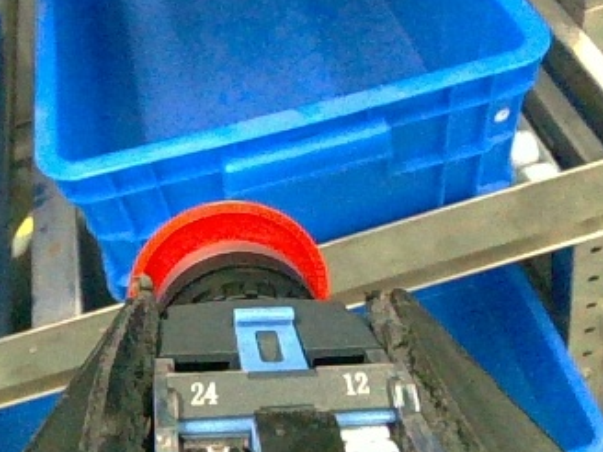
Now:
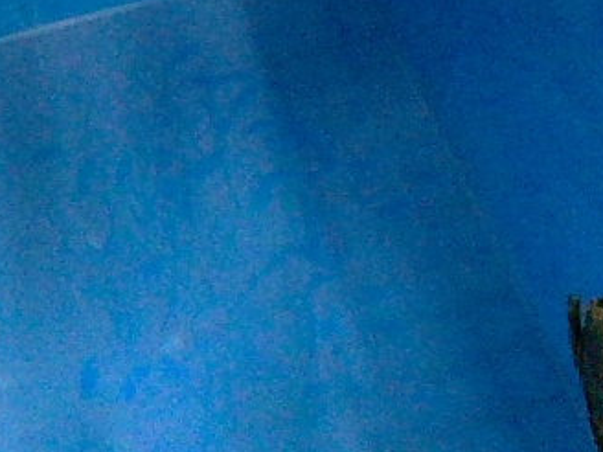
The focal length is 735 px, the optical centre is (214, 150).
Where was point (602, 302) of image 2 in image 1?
on the gripper
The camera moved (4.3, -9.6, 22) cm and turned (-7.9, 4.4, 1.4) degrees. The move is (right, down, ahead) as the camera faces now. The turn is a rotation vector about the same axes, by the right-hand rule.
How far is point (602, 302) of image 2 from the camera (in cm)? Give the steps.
Match in image 1: it moves with the camera, so can't triangulate
Estimated depth ≈ 9.6 cm
